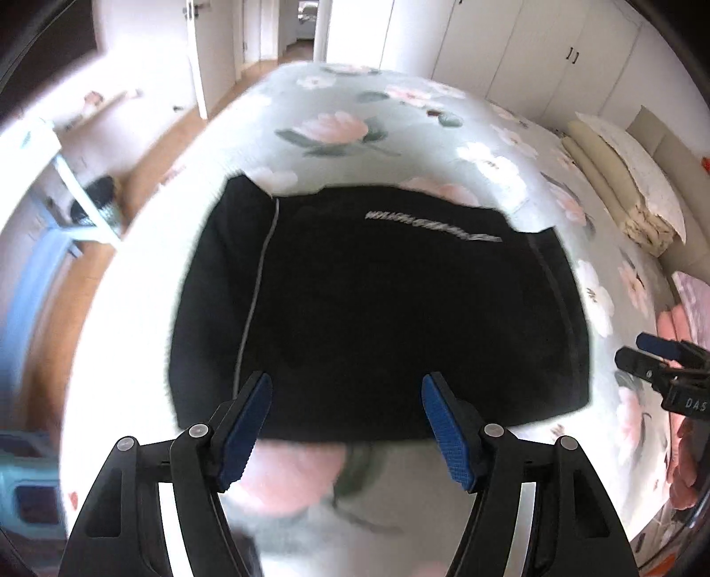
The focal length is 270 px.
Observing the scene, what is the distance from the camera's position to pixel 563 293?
0.28 m

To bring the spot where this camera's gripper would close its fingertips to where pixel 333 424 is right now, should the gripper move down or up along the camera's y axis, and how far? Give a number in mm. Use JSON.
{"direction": "down", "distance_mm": 64}

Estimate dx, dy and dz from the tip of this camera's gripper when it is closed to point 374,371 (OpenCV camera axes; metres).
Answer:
(0.021, 0.023, 0.085)

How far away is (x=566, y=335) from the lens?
25.5 cm

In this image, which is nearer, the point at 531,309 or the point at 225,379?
the point at 225,379

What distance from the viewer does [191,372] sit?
19.0 centimetres

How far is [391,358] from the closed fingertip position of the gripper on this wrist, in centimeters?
9.8

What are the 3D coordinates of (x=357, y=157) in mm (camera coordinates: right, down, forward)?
(17, -264, 456)

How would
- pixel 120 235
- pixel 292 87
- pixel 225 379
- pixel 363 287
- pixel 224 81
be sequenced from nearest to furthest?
1. pixel 225 379
2. pixel 363 287
3. pixel 292 87
4. pixel 120 235
5. pixel 224 81

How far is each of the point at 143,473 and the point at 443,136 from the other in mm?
754

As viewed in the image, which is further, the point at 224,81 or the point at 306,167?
the point at 224,81

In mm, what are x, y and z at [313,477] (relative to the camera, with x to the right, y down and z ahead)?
(-35, 176, 228)

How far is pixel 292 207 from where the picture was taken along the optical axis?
0.29 meters

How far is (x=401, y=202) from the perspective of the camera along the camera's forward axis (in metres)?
0.29

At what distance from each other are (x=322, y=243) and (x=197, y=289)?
0.13m

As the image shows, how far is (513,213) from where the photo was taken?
46.1cm

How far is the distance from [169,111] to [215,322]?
1991 mm

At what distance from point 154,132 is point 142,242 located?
1598mm

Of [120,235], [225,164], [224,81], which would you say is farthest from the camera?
[224,81]

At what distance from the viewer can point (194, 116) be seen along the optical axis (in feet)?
4.61

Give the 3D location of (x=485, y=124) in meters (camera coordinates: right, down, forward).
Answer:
(0.458, -0.591, 0.692)

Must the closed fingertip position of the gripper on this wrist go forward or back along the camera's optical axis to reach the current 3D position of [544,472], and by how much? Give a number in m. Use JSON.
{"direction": "back", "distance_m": 0.070}

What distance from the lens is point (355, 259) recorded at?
0.25 m

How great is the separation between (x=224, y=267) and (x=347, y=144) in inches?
14.96

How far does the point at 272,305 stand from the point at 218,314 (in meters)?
0.05

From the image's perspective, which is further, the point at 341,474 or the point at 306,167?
the point at 306,167

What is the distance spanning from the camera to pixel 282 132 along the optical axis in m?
0.48
